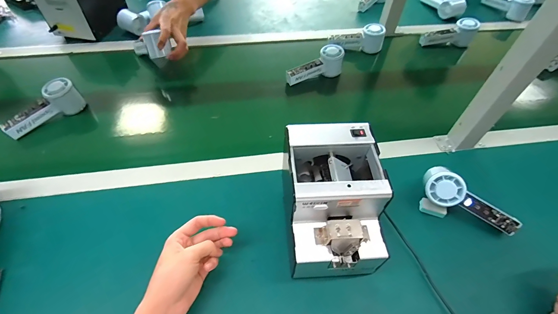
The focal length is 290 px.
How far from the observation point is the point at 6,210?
1.570 ft

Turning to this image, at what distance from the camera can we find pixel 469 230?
48.4 centimetres

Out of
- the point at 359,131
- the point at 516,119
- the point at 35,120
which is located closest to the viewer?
the point at 359,131

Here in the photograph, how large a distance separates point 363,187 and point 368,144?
7.5 cm

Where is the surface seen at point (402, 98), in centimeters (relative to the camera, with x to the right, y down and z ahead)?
(71.7, -33.7, 166.7)

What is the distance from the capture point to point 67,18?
2.437ft

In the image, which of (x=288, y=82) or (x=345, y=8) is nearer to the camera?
(x=288, y=82)

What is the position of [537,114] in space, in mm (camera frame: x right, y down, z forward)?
(1086, -180, 1207)

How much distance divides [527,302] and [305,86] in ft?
1.912

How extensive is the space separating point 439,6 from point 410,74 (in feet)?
2.186

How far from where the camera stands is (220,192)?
52.0cm

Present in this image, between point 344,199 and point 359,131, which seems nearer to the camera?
point 344,199

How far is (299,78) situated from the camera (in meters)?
0.696

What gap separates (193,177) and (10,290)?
299mm

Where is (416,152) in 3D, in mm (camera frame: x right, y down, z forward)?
(292, -10, 610)

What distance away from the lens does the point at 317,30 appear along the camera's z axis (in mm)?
846

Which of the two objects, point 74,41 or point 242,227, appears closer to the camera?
point 242,227

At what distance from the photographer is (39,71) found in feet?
4.589

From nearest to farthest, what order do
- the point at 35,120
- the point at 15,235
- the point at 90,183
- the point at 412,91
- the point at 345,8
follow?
the point at 15,235 < the point at 90,183 < the point at 35,120 < the point at 345,8 < the point at 412,91

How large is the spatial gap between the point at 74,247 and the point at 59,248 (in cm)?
2.1

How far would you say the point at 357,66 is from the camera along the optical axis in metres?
0.841

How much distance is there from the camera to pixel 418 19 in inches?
39.43

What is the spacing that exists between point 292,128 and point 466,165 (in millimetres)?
413
